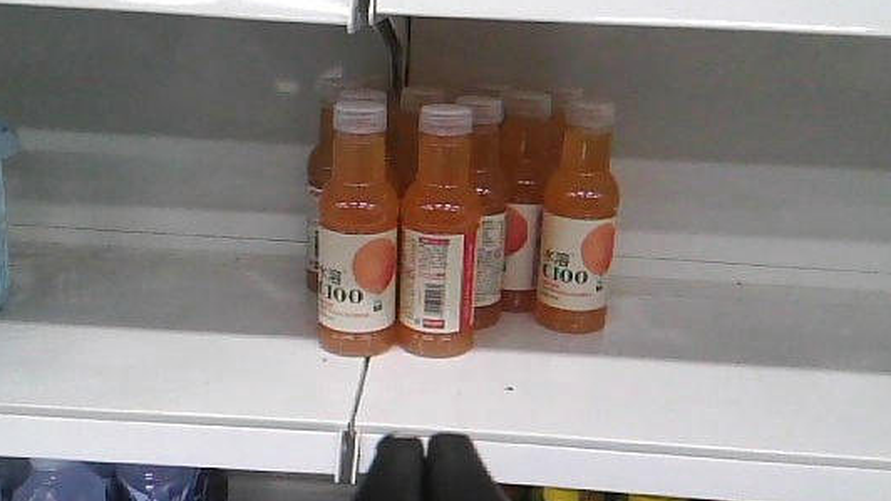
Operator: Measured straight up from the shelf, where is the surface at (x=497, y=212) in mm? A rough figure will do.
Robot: About 107mm
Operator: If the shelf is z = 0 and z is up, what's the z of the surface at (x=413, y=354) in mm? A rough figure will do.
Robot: About 0mm
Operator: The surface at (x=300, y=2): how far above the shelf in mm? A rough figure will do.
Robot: About 275mm
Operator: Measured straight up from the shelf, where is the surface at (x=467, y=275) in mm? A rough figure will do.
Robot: About 71mm
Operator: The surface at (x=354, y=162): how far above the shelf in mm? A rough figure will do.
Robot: About 156mm
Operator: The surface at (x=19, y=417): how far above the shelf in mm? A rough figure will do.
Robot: About 0mm
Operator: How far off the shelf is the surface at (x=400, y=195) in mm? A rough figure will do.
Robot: About 124mm
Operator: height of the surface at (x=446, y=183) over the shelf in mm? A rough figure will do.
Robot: About 142mm
